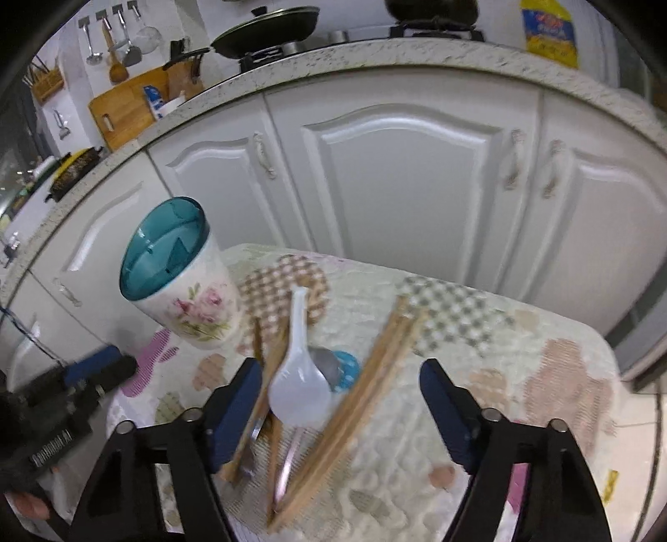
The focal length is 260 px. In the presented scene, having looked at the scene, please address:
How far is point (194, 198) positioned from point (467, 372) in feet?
2.470

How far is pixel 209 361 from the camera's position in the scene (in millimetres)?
262

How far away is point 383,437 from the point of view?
0.184 metres

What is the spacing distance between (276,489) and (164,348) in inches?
9.40

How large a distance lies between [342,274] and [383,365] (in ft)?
0.406

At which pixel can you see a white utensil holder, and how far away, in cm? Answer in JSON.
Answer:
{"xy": [195, 308], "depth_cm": 22.0}

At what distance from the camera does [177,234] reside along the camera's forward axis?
0.852 feet

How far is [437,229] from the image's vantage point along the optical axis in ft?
1.490

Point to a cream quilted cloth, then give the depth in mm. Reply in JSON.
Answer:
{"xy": [479, 375], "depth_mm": 196}

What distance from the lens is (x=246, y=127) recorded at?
0.395 metres

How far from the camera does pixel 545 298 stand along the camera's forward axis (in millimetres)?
457

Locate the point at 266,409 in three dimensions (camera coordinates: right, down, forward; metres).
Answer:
(-0.064, 0.104, 0.214)

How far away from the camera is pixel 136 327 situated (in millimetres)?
599

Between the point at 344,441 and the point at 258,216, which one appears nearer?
the point at 344,441

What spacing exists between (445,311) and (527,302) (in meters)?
0.427

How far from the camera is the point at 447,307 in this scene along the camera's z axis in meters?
0.245

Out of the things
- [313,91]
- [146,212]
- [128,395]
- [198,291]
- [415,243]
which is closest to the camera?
[198,291]

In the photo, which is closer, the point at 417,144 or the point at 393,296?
the point at 393,296

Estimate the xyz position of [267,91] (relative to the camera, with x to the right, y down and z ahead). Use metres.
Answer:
(-0.119, -0.350, 0.326)

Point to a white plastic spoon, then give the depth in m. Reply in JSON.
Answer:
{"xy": [298, 375], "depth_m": 0.225}
